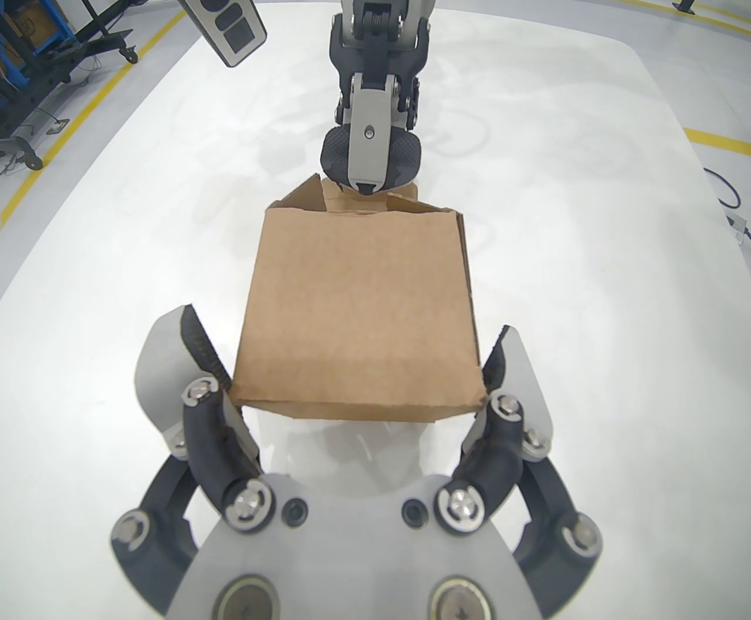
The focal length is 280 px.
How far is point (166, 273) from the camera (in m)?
0.203
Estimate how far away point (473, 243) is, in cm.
20.7
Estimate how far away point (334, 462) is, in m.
0.151
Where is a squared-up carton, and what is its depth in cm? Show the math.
Pixel: (358, 305)
Opposite edges: (251, 286), (474, 328)
Size in the image = sqrt((474 - 251)^2 + (328 - 286)^2) = 227 px
True size ≈ 8.2 cm
Distance = focal length * true size / size in the image = 280 * 8.2 / 227 = 10.1 cm
